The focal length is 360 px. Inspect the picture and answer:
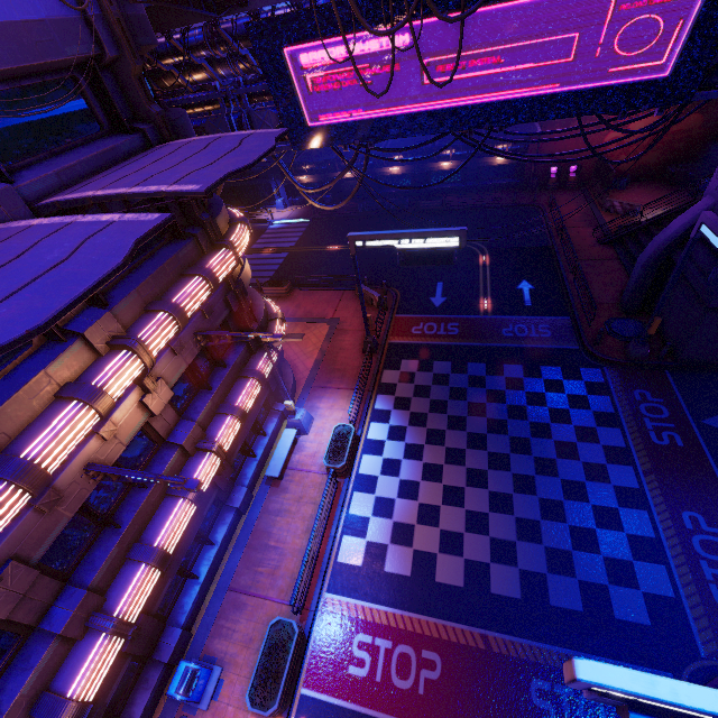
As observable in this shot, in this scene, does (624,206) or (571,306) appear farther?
(624,206)

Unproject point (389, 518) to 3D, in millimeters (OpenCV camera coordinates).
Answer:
(1239, 6419, 14414)

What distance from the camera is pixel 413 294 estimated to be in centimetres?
2530

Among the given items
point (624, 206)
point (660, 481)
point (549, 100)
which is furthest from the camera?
point (624, 206)

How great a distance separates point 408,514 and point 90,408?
11.5 m

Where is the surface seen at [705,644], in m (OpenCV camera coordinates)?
(10.05, 8.29, 10.43)

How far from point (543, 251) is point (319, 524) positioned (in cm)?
2450

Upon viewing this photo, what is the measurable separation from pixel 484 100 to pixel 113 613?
1903 centimetres

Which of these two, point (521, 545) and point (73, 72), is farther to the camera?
point (521, 545)

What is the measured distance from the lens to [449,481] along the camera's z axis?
15.1m

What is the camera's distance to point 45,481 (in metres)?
7.02

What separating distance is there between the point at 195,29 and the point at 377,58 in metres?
7.17

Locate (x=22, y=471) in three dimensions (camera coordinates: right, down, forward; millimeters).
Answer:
(-6237, 2093, 6664)

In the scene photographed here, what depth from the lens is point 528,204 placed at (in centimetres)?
3222

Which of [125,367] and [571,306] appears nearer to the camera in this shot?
[125,367]

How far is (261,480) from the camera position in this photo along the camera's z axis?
1634 cm

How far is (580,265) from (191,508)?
2429cm

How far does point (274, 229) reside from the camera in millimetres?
37688

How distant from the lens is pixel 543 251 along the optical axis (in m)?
26.6

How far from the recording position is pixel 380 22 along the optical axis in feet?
36.7

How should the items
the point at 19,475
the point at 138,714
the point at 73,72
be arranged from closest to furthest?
the point at 19,475, the point at 73,72, the point at 138,714

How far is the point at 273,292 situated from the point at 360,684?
912 inches

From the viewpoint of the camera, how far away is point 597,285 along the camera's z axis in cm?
2253
